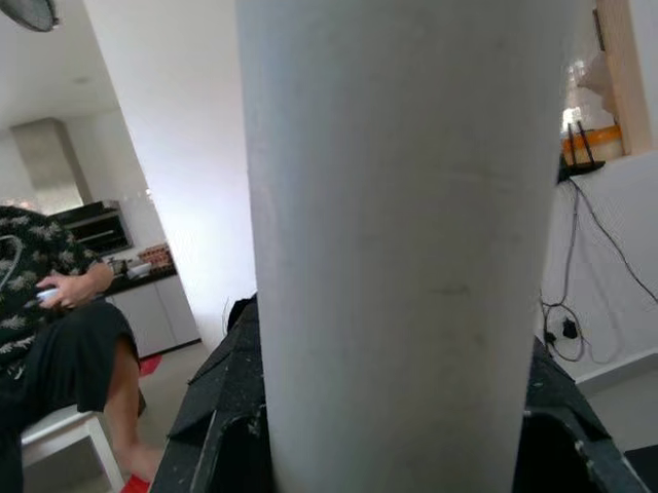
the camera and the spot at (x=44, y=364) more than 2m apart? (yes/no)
No
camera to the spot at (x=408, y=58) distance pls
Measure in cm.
About 4.6cm
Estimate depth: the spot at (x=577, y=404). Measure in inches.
About 2.6in
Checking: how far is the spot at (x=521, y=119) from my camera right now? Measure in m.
About 0.050m
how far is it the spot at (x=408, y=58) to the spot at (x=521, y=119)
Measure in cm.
About 1.6cm
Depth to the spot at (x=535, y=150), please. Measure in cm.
About 5.1cm
